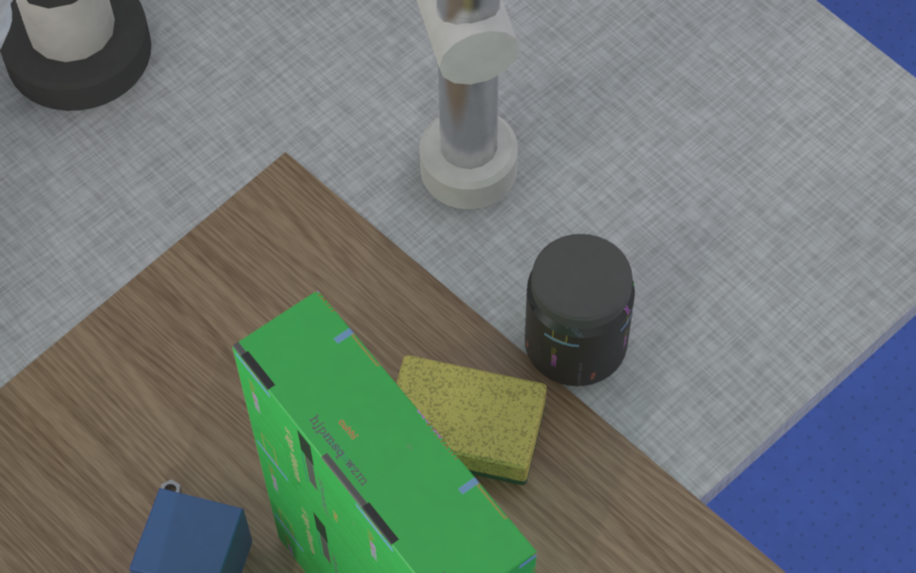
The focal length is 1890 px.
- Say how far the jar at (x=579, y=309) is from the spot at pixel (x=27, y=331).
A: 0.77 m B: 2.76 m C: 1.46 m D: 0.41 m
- D
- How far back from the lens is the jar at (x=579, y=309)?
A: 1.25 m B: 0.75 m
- A
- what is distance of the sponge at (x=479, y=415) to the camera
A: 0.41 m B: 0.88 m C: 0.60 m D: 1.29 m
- D
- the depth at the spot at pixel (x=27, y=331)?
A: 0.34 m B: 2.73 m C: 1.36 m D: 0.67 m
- C
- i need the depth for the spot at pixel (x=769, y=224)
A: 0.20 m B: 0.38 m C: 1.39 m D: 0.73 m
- C
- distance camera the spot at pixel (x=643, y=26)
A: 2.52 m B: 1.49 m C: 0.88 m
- B
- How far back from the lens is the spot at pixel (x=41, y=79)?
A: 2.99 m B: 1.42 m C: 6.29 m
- B
